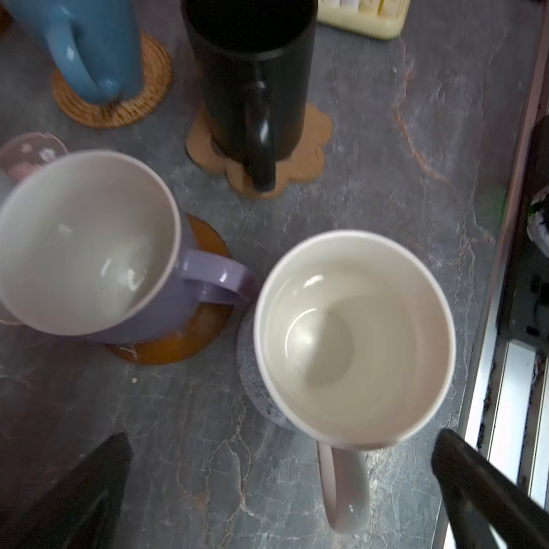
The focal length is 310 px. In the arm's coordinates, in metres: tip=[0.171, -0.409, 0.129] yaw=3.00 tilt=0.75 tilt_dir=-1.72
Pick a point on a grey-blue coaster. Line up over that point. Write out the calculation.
Grey-blue coaster: at (250, 380)
Going straight down, the gripper lands at: (278, 405)
Error right in the picture ≈ -0.020 m
Error up in the picture ≈ 0.015 m
Picture right, in the arm's axes = (cos(yaw), sin(yaw)) = (cos(3.00), sin(3.00)) = (-0.990, 0.141)
Picture up, in the arm's axes = (-sin(yaw), cos(yaw)) = (-0.141, -0.990)
Move = error right × picture right + error up × picture up = -0.020 × (-0.990, 0.141) + 0.015 × (-0.141, -0.990) = (0.018, -0.018) m
New position = tip + move = (0.171, -0.409) + (0.018, -0.018) = (0.189, -0.427) m
Length of the move = √(0.018² + (-0.018)²) = 0.025 m
Lined up before the move (within 0.02 m)? 0.025 ≥ 0.02, so no
